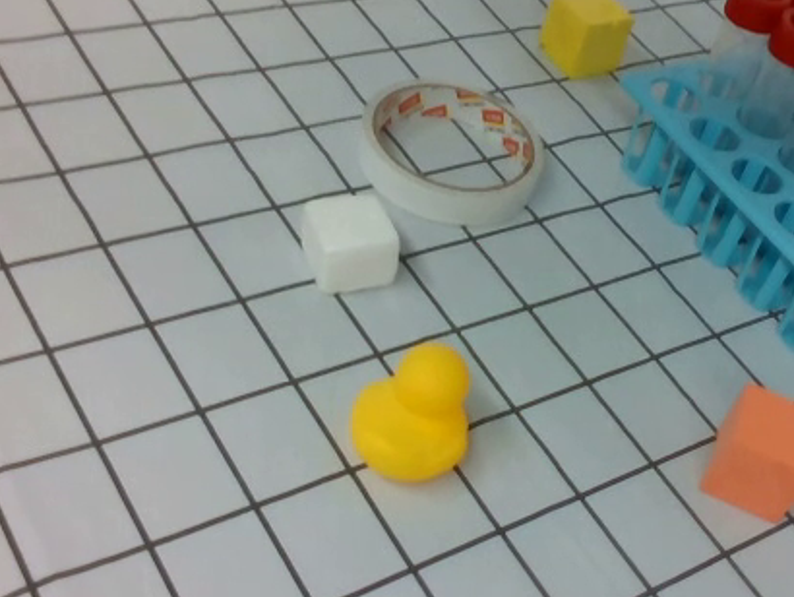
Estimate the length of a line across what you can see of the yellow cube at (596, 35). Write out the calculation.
Physical size ≈ 4.8 cm
Edges: (545, 19), (624, 44)
Apparent size = √((624 - 545)² + (44 - 19)²) = 83 px
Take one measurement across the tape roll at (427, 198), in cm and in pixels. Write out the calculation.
Physical size ≈ 9.0 cm
Edges: (362, 137), (541, 173)
Apparent size = √((541 - 362)² + (173 - 137)²) = 183 px
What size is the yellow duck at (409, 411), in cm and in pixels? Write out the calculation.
Physical size ≈ 5.0 cm
Edges: (409, 351), (409, 481)
Apparent size = 481 - 351 = 130 px
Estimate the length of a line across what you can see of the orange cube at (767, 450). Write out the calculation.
Physical size ≈ 4.8 cm
Edges: (743, 508), (789, 401)
Apparent size = √((789 - 743)² + (508 - 401)²) = 116 px
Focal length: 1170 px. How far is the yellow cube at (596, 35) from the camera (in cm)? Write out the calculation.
Depth = focal length × physical size / apparent size = 1170 × 4.8 / 83 = 67.7 cm
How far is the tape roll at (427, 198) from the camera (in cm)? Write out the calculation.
Depth = focal length × physical size / apparent size = 1170 × 9.0 / 183 = 57.5 cm
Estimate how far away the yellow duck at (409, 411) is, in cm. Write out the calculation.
Depth = focal length × physical size / apparent size = 1170 × 5.0 / 130 = 45.0 cm
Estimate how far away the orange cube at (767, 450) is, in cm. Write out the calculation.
Depth = focal length × physical size / apparent size = 1170 × 4.8 / 116 = 48.4 cm
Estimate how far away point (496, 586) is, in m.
0.436
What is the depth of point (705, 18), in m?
0.775
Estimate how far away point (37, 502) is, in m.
0.416
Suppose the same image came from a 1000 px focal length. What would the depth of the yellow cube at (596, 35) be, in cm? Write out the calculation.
Depth = focal length × physical size / apparent size = 1000 × 4.8 / 83 = 57.8 cm
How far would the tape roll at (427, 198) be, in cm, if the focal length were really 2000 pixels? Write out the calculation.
Depth = focal length × physical size / apparent size = 2000 × 9.0 / 183 = 98.4 cm
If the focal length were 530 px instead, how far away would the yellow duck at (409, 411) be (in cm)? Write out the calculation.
Depth = focal length × physical size / apparent size = 530 × 5.0 / 130 = 20.4 cm
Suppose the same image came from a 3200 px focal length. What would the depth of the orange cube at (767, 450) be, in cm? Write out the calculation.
Depth = focal length × physical size / apparent size = 3200 × 4.8 / 116 = 132.4 cm
